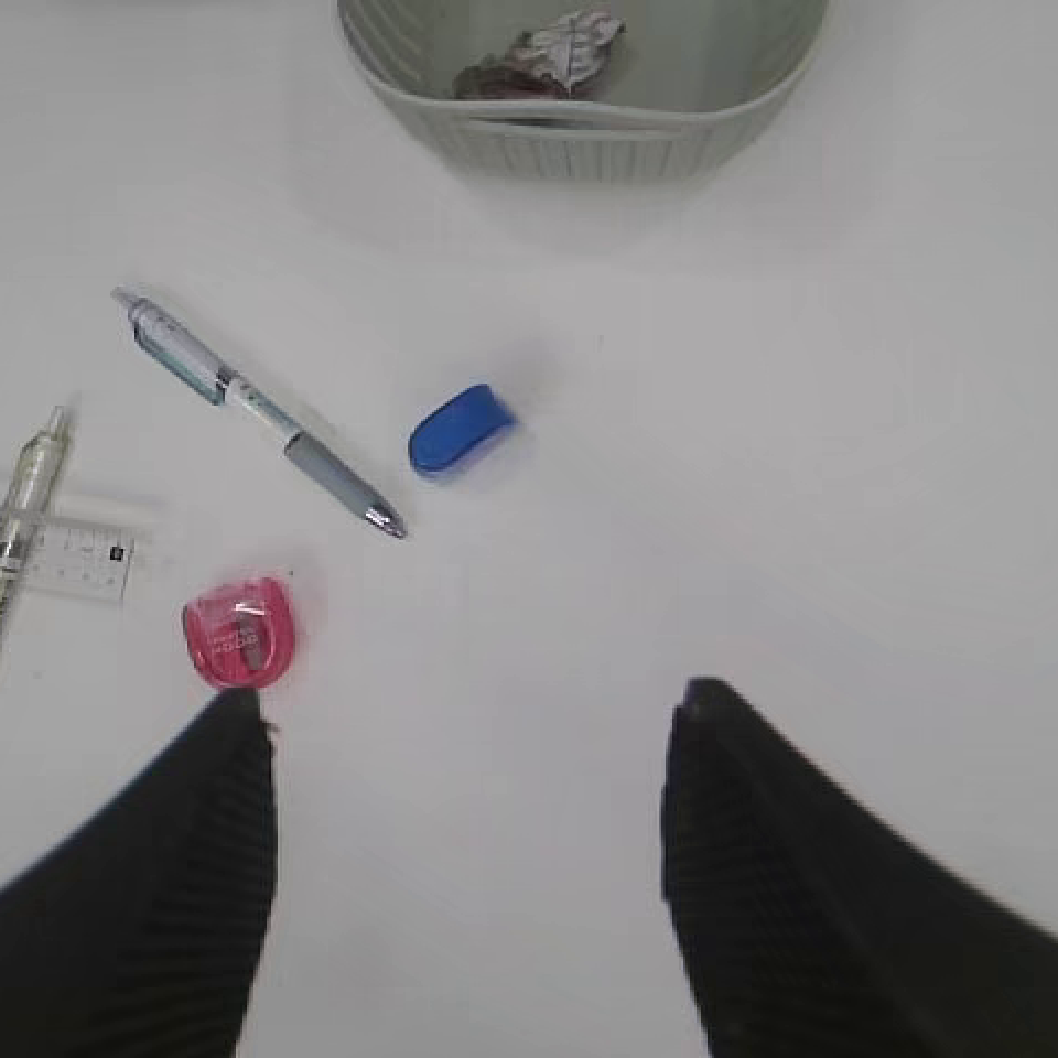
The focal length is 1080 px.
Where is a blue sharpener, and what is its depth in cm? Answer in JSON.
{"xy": [452, 430], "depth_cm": 37.7}
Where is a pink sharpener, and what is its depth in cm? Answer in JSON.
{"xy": [236, 622], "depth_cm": 40.2}
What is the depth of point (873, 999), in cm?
6.5
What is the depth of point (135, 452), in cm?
42.6
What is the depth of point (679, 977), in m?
0.388
